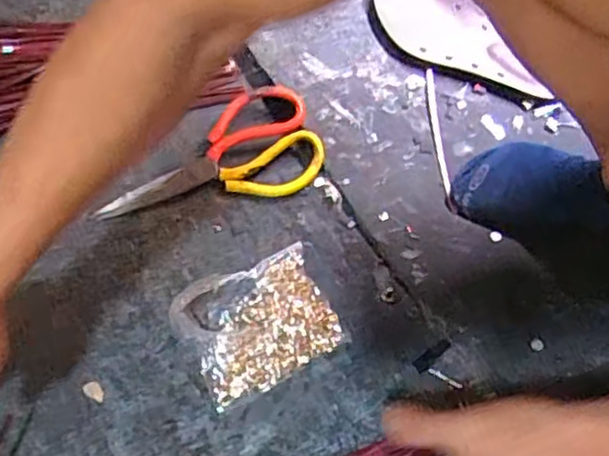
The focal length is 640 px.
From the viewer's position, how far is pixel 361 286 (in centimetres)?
65.5

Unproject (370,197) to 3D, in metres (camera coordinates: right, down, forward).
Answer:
(0.069, -0.033, 0.677)

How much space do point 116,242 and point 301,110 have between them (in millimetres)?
237

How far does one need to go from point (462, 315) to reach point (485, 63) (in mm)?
289

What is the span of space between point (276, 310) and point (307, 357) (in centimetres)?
5.5

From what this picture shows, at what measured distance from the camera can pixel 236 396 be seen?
0.617m

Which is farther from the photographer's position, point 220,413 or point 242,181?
point 242,181

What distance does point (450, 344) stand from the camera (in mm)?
626

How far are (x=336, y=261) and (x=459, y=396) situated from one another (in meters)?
0.178

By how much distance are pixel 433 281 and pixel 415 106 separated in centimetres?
20.1

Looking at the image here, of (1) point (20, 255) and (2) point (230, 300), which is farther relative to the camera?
(2) point (230, 300)

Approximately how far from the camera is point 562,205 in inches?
25.42

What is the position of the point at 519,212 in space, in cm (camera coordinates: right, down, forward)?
(22.1, -1.6, 65.6)

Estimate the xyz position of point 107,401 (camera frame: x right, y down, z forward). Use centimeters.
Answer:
(-18.6, 16.4, 61.3)

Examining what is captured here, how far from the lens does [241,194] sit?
67.8 cm

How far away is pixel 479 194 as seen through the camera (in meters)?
0.670

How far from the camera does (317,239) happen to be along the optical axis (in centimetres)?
66.9

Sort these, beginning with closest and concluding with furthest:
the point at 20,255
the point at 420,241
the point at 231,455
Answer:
the point at 20,255, the point at 231,455, the point at 420,241

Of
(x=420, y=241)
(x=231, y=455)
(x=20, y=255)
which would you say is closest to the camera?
(x=20, y=255)

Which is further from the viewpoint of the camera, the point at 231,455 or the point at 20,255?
the point at 231,455

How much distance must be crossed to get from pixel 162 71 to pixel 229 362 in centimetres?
35.3

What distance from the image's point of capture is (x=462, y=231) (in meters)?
0.672

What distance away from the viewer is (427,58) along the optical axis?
2.383 ft
